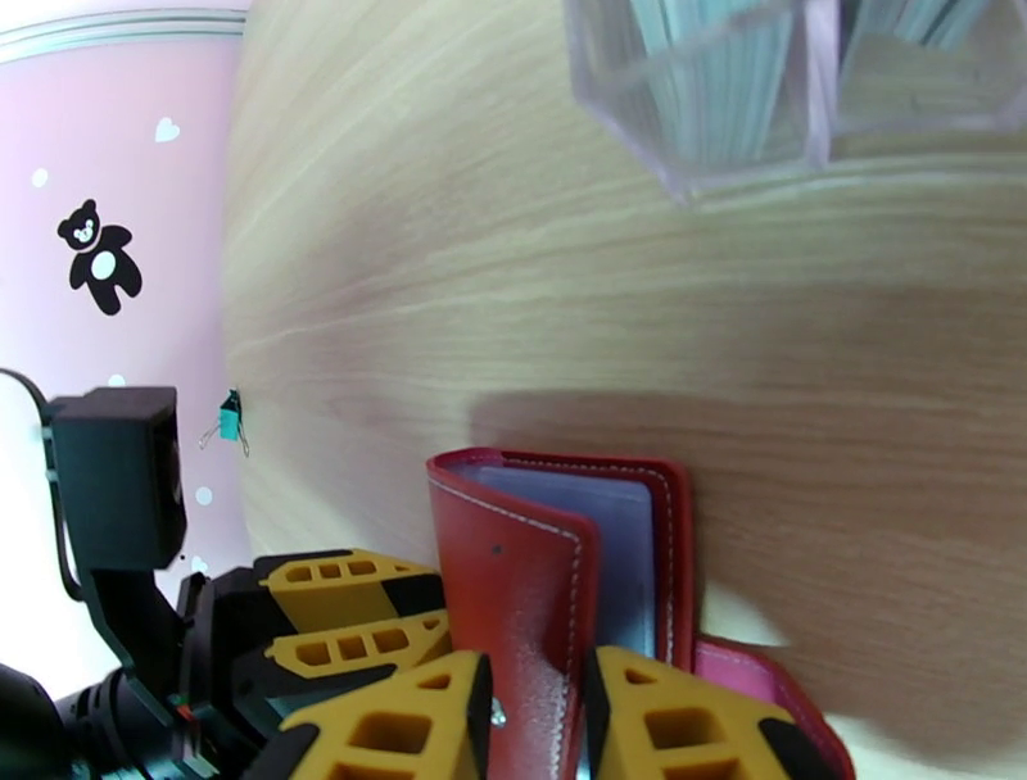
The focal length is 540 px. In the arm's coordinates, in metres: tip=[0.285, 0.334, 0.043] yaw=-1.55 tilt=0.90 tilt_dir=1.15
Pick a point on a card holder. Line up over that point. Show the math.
Card holder: pixel (514, 576)
Going straight down, the gripper lands at: (567, 658)
Error right in the picture ≈ -0.017 m
Error up in the picture ≈ 0.012 m
Picture right, in the arm's axes = (cos(yaw), sin(yaw)) = (cos(-1.55), sin(-1.55)) = (0.021, -1.000)
Picture up, in the arm's axes = (-sin(yaw), cos(yaw)) = (1.000, 0.021)
Move = error right * picture right + error up * picture up = -0.017 * (0.021, -1.000) + 0.012 * (1.000, 0.021) = (0.012, 0.017) m
Goal = tip + move = (0.285, 0.334) + (0.012, 0.017) = (0.297, 0.351) m
Distance to move = sqrt(0.012^2 + 0.017^2) = 0.021 m
Already lined up (within 0.02 m)? 0.021 >= 0.02, so no
